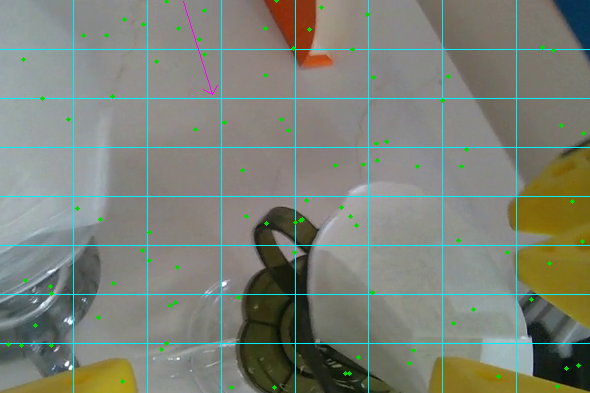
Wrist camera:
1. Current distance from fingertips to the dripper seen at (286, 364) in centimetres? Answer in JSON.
{"result_cm": 12.3}
